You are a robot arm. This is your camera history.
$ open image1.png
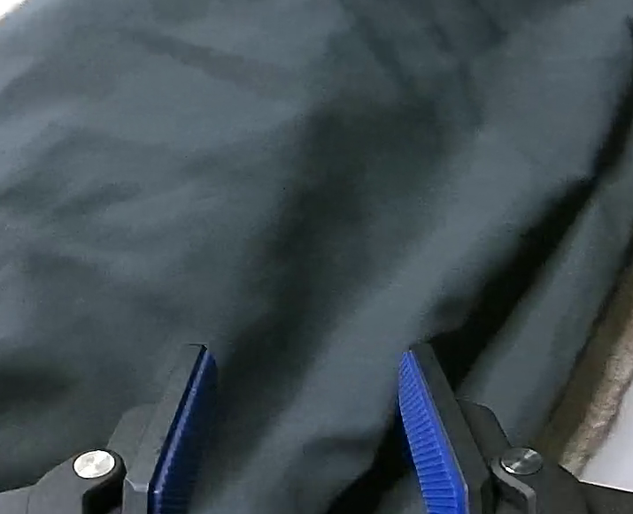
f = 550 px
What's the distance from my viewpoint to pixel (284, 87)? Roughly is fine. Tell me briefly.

It's about 16 cm away.

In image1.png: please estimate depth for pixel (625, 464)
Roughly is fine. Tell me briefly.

Pixel (625, 464) sits about 17 cm away.

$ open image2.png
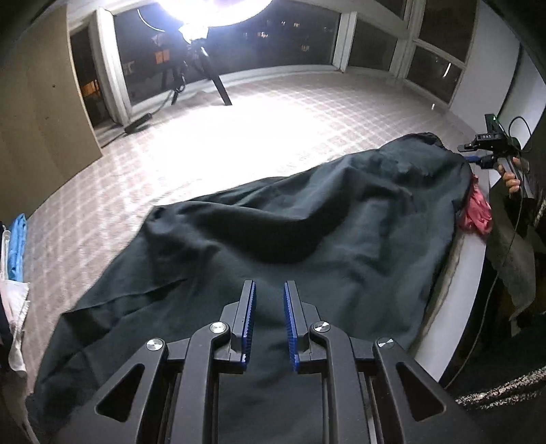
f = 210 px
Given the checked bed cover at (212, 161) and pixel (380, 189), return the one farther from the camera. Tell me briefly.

The checked bed cover at (212, 161) is further away.

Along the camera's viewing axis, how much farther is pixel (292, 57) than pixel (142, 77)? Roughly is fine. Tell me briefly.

Estimated 23 cm.

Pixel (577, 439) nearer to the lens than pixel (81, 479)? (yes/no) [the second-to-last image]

no

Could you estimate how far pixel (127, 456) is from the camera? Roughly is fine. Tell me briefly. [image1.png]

Around 8 cm.

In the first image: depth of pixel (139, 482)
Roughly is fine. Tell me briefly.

Estimated at 7 cm.

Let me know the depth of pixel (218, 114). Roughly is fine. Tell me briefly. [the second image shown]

Somewhere near 40 cm.

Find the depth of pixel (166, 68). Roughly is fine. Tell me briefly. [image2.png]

Roughly 38 cm from the viewpoint.

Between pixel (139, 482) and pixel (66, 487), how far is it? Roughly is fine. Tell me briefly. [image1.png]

About 1 cm, straight-line.

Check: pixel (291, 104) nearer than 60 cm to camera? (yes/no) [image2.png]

yes

